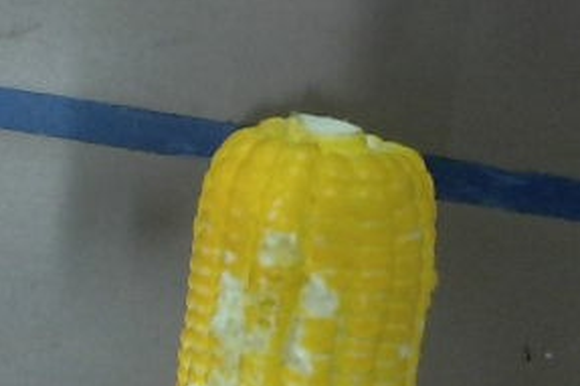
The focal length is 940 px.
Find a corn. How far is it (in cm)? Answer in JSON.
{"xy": [310, 281], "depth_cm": 17.5}
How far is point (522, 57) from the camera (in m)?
0.219
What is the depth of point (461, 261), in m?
0.223
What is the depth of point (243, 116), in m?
0.221
